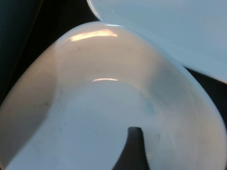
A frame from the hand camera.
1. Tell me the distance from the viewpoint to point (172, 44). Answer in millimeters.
Estimated at 133 mm.
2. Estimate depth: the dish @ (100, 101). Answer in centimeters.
Depth: 13.4 cm.
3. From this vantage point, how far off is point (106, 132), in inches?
I'd say 5.3 in.
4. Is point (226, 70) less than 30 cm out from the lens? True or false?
True.
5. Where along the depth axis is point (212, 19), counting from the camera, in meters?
Point (212, 19) sits about 0.133 m away.
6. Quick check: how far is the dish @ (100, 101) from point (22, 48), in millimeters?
Just about 70 mm.
